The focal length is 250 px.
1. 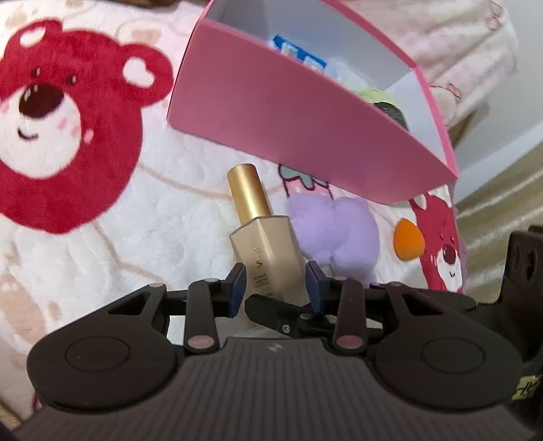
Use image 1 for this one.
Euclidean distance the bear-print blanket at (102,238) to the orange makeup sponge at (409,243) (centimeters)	31.4
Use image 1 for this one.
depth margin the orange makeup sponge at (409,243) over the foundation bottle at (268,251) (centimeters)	11.3
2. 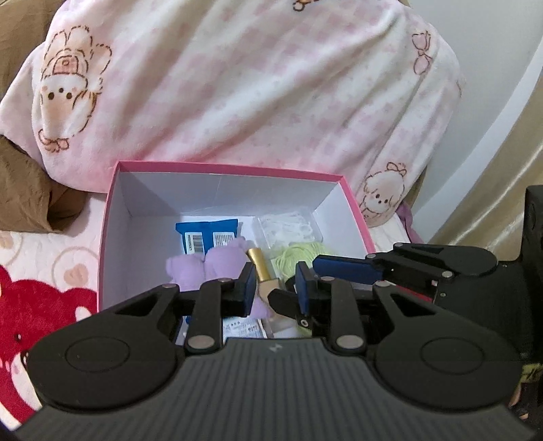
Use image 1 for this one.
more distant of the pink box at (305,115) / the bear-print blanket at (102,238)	pink box
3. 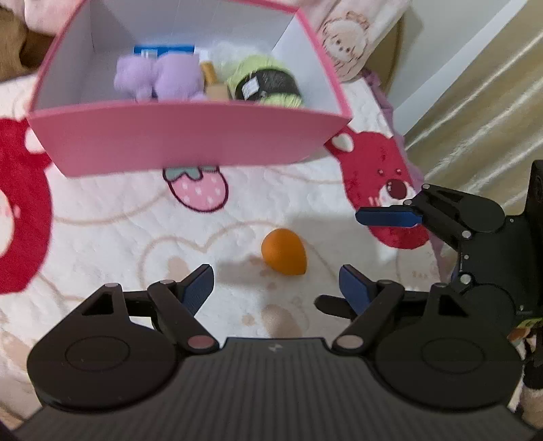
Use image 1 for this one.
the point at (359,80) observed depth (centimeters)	32.7
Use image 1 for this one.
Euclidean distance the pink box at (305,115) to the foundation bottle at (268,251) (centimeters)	10.0
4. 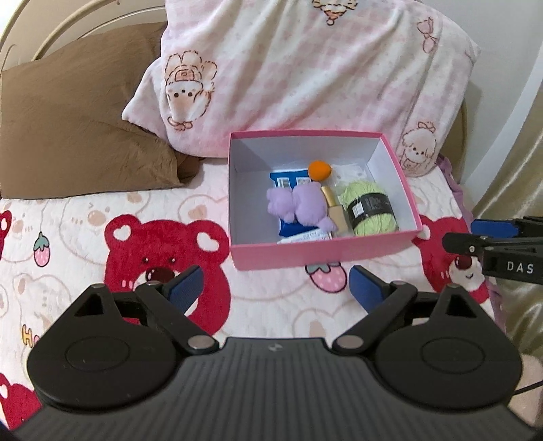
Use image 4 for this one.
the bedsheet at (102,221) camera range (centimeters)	42.5
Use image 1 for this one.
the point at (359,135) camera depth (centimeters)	18.6
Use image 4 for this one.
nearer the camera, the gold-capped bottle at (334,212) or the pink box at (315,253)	pink box
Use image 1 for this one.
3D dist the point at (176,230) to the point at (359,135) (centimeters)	15.8
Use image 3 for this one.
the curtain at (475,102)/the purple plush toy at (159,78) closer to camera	purple plush toy
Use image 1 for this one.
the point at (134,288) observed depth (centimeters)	14.7
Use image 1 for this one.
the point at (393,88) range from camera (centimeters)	33.4
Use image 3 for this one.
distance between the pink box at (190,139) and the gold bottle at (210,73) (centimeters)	13.0
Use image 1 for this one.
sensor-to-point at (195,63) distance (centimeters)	13.1
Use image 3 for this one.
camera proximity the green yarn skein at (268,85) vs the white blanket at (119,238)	white blanket
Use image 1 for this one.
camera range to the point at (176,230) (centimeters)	17.5
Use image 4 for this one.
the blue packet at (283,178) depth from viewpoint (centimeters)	46.8
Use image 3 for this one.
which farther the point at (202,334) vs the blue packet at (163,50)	blue packet at (163,50)
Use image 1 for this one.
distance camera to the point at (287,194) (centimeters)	23.6
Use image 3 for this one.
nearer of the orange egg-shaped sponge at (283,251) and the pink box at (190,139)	pink box
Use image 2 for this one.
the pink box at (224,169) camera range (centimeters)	27.7
